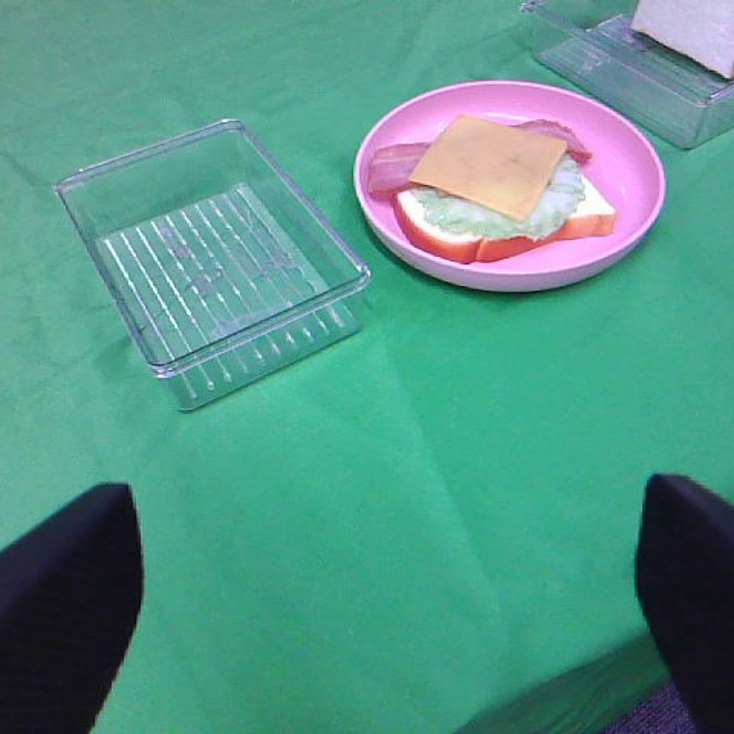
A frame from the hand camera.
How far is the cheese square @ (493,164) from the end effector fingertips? about 43.0 centimetres
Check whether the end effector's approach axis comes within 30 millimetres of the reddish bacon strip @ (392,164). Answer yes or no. yes
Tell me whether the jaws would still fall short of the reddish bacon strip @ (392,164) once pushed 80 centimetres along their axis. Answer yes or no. no
